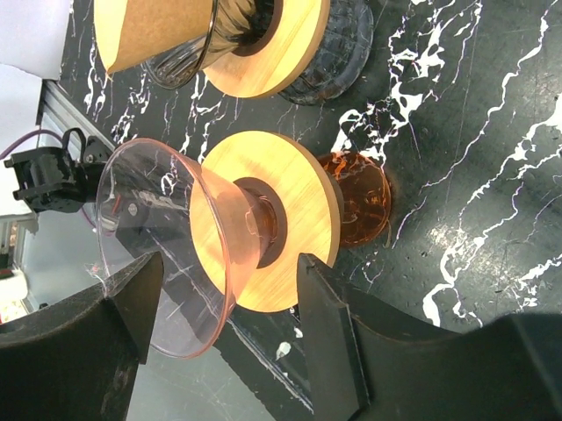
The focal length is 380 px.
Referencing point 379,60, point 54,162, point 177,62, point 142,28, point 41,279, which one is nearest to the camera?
point 142,28

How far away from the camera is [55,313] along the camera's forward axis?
8.0 centimetres

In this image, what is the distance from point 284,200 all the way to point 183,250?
68 millimetres

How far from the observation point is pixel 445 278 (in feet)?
1.057

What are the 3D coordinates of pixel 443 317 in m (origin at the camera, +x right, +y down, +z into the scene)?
(0.134, 0.089, 0.326)

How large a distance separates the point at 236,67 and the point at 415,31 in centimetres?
14.9

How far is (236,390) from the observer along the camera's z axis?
480 mm

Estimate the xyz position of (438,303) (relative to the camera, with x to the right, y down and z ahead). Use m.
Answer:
(0.130, 0.077, 0.327)

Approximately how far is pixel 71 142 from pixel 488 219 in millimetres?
665

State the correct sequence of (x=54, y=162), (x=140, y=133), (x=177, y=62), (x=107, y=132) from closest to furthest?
1. (x=177, y=62)
2. (x=54, y=162)
3. (x=140, y=133)
4. (x=107, y=132)

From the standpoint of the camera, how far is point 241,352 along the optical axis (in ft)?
1.536

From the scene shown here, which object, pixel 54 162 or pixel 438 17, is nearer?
pixel 438 17

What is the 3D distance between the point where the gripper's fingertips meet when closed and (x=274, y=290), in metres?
0.105

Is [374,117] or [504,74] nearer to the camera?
[504,74]

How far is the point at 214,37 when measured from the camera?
0.221 m

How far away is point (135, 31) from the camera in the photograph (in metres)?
0.201

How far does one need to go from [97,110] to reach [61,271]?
0.368 m

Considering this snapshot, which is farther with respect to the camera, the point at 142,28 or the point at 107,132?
the point at 107,132

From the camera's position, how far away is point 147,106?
528mm

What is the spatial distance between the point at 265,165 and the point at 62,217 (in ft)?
2.148

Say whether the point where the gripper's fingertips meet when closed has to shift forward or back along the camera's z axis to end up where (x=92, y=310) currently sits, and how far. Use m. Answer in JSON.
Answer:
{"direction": "back", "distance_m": 0.067}

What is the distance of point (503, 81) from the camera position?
0.286 metres

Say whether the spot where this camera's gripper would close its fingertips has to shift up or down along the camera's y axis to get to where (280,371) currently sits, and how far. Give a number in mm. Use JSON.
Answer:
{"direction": "down", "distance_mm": 165}

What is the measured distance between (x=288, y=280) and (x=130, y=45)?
0.166 m

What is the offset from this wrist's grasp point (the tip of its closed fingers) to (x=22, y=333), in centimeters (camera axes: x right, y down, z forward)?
(-2.6, 0.3, -8.3)

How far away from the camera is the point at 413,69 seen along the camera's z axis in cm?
32.0

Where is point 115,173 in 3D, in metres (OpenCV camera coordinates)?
(-0.093, -0.021, 0.206)
